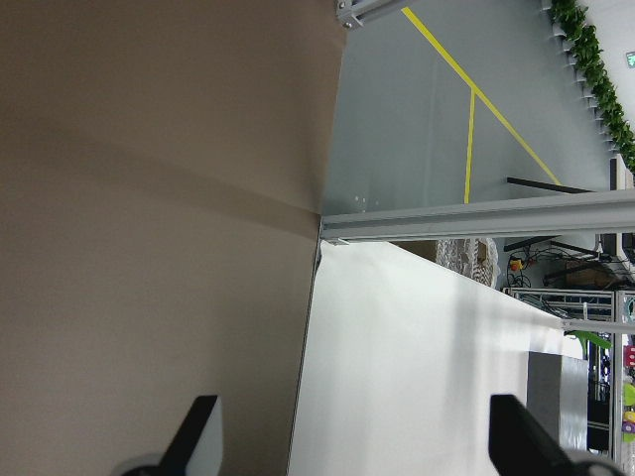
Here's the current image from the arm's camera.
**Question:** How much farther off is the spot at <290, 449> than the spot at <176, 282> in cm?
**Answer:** 12.0 cm

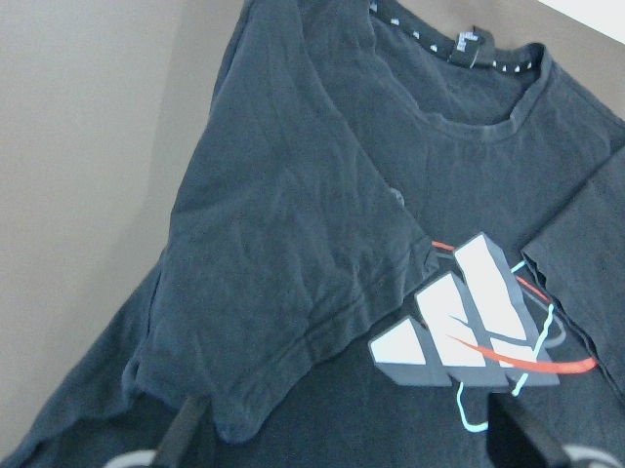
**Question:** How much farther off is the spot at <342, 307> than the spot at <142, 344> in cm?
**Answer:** 5.4 cm

